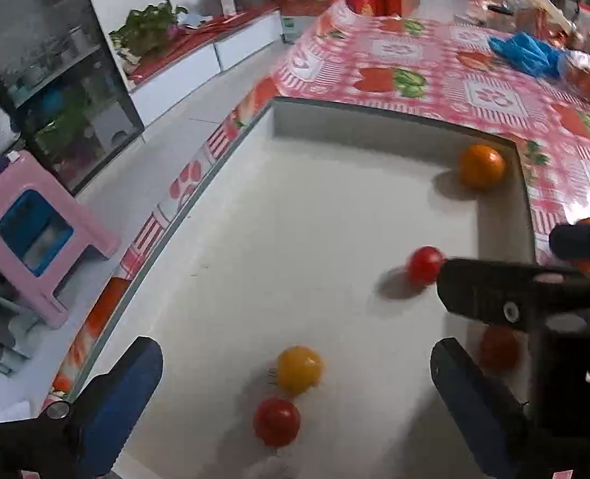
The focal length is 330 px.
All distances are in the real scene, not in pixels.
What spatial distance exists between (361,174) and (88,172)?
4.427 ft

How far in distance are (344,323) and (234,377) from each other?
0.07m

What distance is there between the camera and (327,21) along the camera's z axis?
0.45 m

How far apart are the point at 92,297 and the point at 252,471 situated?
3.233 ft

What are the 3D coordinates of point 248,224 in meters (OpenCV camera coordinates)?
(-0.033, -0.011, 0.233)

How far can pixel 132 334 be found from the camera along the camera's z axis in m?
0.17

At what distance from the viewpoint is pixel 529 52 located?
0.35m

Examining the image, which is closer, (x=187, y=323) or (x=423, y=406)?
(x=423, y=406)

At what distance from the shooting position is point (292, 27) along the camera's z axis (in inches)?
71.75

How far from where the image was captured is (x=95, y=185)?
1.22m

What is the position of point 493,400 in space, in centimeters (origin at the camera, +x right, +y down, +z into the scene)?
(5.0, 4.1, 6.6)

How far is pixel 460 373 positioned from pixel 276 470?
10.5 cm

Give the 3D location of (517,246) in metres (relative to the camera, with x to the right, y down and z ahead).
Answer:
(0.142, 0.004, 0.179)

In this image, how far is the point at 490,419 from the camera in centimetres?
6.3

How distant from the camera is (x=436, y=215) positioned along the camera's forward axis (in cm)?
21.9

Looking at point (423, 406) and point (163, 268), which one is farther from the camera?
point (163, 268)

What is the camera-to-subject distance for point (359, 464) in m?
0.13

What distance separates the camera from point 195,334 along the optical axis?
0.18 meters

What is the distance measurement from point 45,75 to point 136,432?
1330 millimetres

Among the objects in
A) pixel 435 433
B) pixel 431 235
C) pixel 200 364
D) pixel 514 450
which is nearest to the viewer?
pixel 514 450

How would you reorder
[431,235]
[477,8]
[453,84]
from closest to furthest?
1. [431,235]
2. [453,84]
3. [477,8]

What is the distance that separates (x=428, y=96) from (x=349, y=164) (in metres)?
0.16
